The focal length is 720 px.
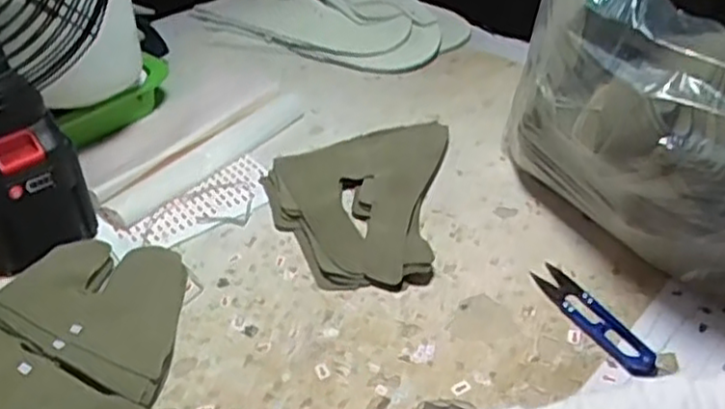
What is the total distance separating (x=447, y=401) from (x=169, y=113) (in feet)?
1.40

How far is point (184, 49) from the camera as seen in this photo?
80.3 centimetres

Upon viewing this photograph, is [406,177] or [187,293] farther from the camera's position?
[406,177]

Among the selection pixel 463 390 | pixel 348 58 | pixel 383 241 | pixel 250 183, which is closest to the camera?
pixel 463 390

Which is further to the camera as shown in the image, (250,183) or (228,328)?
(250,183)

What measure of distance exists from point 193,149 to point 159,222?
3.42 inches

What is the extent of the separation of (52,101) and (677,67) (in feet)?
1.65

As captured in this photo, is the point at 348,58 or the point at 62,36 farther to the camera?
the point at 348,58

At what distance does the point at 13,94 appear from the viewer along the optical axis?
1.641 feet

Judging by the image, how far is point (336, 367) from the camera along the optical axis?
17.67 inches

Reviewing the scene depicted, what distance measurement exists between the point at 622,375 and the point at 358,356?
0.523 feet

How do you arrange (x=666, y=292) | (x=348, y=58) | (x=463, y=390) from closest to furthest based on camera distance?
(x=463, y=390) < (x=666, y=292) < (x=348, y=58)

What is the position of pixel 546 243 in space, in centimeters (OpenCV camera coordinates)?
(13.2, 2.8, 51.7)

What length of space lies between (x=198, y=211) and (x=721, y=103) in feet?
1.26

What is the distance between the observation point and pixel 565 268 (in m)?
0.50

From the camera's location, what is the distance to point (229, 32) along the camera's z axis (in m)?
0.83

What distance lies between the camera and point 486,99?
2.283 ft

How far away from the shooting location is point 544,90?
486 mm

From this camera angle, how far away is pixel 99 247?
1.748ft

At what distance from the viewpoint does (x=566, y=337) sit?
455mm

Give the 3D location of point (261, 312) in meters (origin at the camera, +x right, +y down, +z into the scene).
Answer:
(-0.069, 0.073, 0.492)

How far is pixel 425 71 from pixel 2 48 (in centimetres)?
40.3

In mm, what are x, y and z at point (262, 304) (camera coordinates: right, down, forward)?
(-69, 69, 498)
